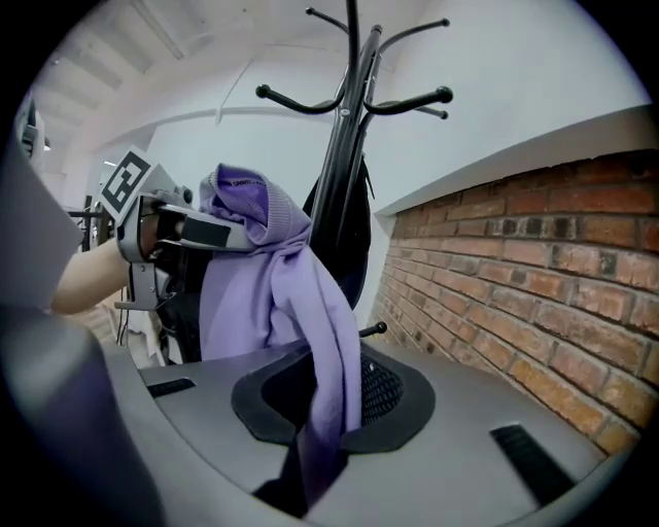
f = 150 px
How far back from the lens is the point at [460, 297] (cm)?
37.1 cm.
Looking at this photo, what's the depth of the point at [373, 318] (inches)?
36.8 in.
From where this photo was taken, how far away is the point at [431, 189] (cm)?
43.5 cm.
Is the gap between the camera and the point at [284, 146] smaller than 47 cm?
No.
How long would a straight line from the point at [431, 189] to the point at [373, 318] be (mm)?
781 mm.
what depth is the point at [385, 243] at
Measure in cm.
97.0 cm.
